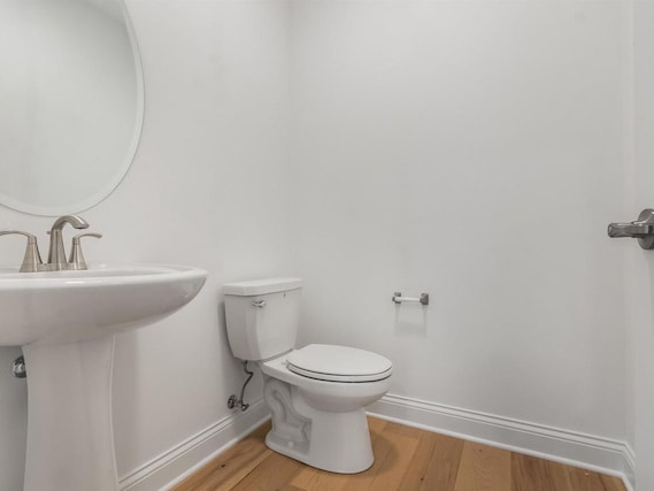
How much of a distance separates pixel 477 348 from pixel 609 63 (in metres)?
1.23

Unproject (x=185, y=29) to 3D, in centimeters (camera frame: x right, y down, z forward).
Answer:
(-54, -83, 142)

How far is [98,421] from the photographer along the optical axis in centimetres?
91

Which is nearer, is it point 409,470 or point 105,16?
point 105,16

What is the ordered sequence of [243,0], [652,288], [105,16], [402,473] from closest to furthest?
1. [652,288]
2. [105,16]
3. [402,473]
4. [243,0]

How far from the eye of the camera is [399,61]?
5.86 feet

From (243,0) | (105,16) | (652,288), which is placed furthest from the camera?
(243,0)

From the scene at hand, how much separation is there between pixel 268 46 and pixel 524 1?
1186 millimetres

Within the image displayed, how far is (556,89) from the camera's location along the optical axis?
4.77 ft

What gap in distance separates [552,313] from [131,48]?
1.82m

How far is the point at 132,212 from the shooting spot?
48.3 inches

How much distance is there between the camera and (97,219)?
3.70 ft

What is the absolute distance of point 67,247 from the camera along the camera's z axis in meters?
1.06

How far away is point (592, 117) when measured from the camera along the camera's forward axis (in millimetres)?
1397

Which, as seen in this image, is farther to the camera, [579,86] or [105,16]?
[579,86]

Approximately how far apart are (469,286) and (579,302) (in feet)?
1.35

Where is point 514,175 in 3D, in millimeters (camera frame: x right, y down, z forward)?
(791, -295, 1534)

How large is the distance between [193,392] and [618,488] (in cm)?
159

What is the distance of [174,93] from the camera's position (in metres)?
1.38

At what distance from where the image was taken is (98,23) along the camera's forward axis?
3.79 ft

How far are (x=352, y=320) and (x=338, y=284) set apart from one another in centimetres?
20

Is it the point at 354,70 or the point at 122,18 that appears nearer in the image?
the point at 122,18

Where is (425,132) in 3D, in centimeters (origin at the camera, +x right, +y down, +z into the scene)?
(47, -53, 172)
